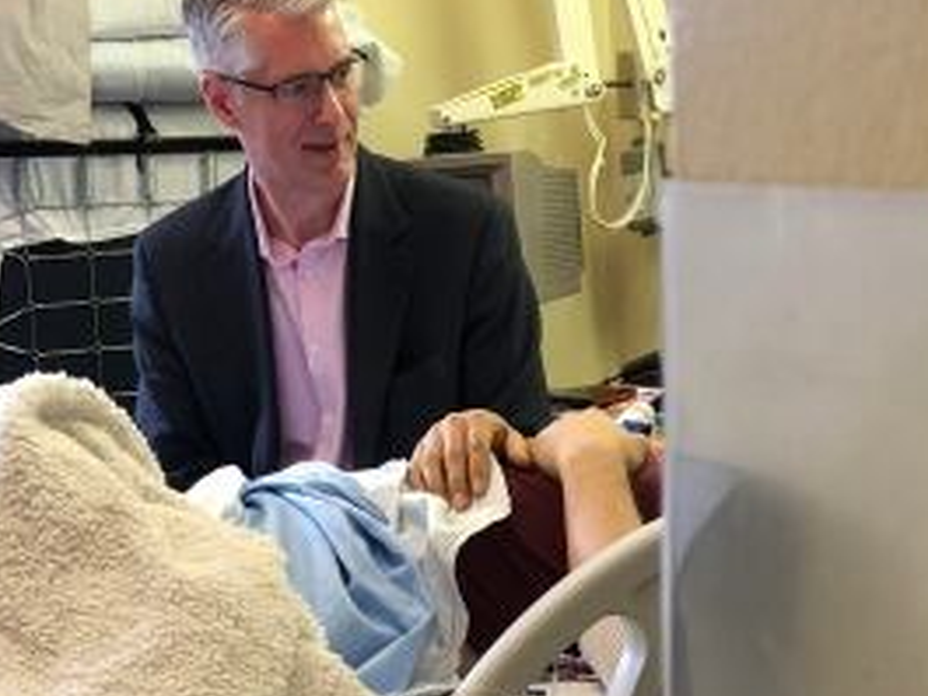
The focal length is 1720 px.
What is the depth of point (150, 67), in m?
2.607
